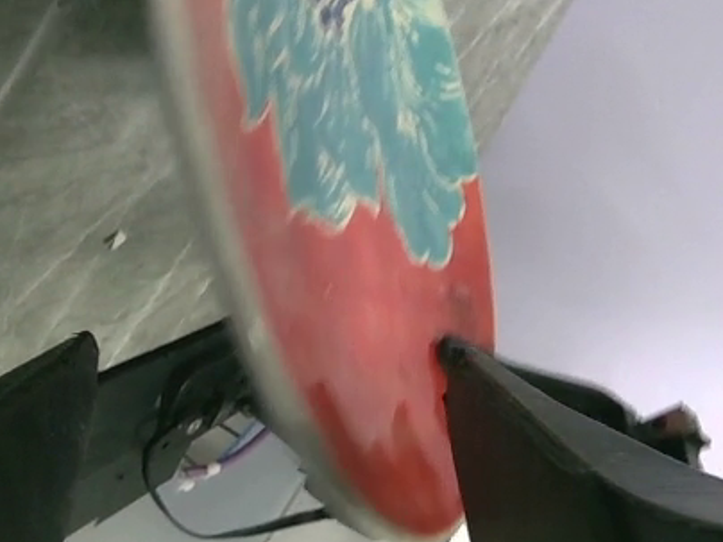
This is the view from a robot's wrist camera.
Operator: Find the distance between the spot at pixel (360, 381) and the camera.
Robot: Somewhere near 17.0 centimeters.
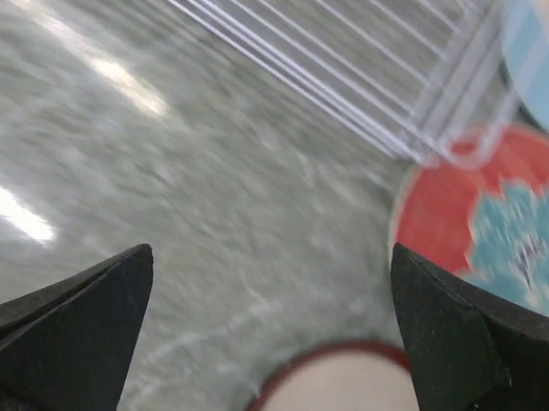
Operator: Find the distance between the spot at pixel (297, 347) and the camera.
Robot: Somewhere near 35.7 centimeters.
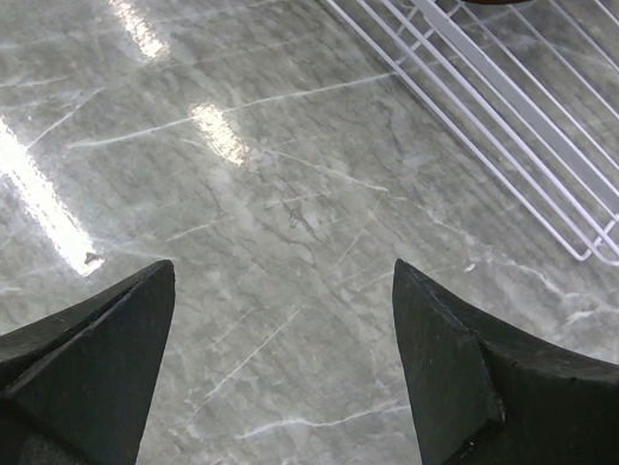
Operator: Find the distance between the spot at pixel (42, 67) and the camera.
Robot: Somewhere near 31.3 centimeters.
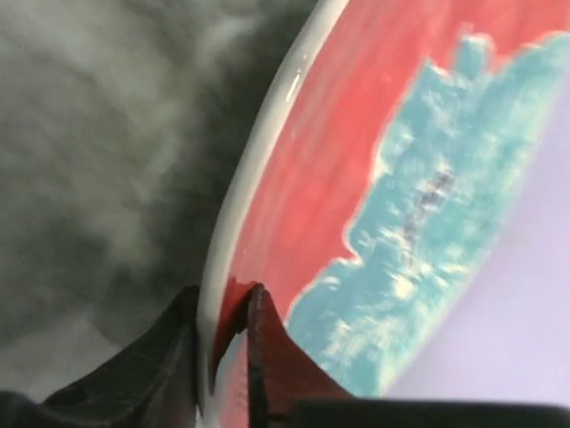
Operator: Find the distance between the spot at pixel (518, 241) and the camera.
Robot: Somewhere near 29.1 centimeters.
